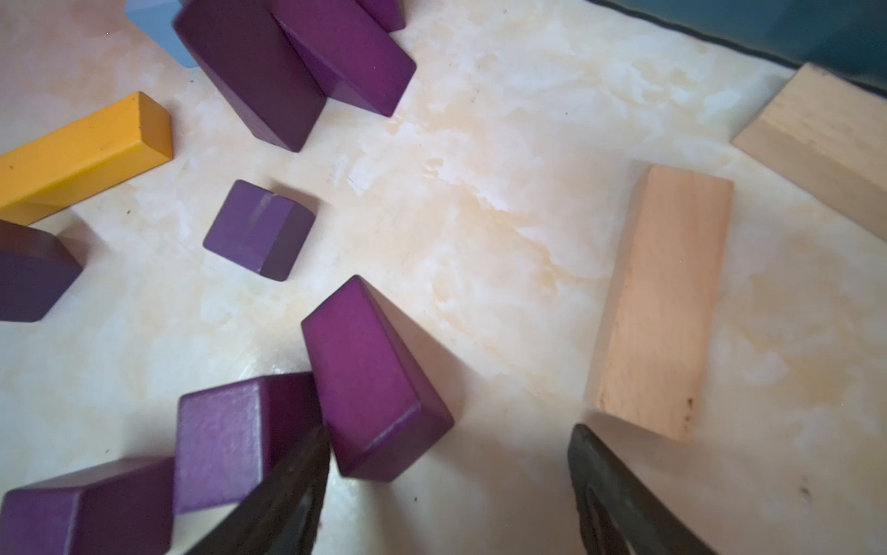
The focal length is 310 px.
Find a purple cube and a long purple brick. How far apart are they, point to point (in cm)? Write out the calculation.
Purple cube: at (225, 436), depth ≈ 8.7 cm
Long purple brick: at (370, 379), depth ≈ 9.4 cm
Gap across the image ≈ 4.1 cm
Depth gap = 9.4 − 8.7 = 0.7 cm
Distance = √(gap across the image² + depth gap²) = √(4.1² + 0.7²) = 4.2 cm
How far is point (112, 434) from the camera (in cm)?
12.4
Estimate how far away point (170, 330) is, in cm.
13.2
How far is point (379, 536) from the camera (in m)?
0.100
